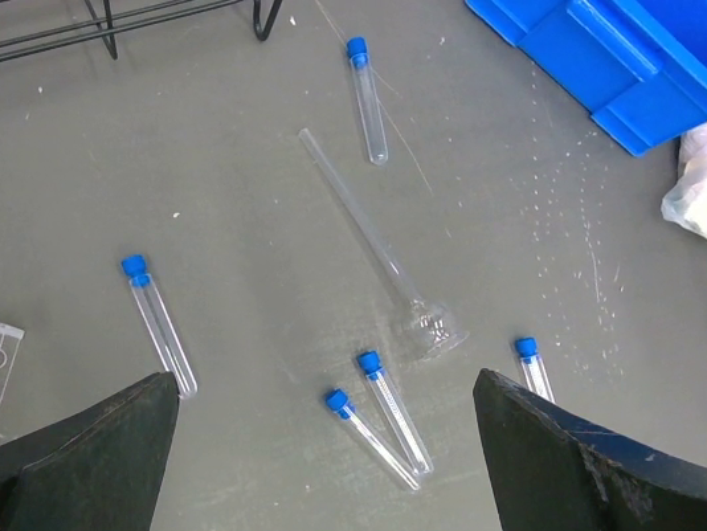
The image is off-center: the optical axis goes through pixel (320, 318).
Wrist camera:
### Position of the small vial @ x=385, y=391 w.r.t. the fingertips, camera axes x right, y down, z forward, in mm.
(41, 27, 183)

